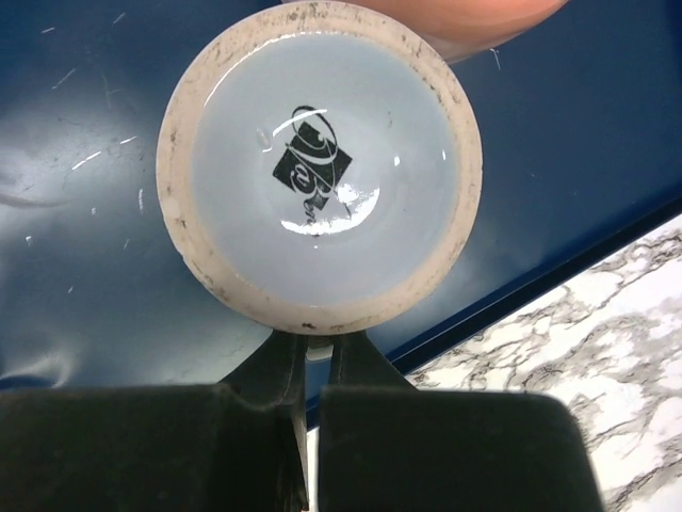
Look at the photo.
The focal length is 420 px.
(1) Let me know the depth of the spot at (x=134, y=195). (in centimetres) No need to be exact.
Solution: 17 centimetres
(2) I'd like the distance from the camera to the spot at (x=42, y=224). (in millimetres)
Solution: 162 millimetres
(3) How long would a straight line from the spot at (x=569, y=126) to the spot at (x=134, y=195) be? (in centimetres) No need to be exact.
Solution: 19 centimetres
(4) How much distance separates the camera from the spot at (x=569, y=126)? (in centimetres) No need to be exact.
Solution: 19 centimetres
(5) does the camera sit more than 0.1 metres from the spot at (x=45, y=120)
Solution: yes
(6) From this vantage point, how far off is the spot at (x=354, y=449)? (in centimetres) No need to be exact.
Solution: 3 centimetres
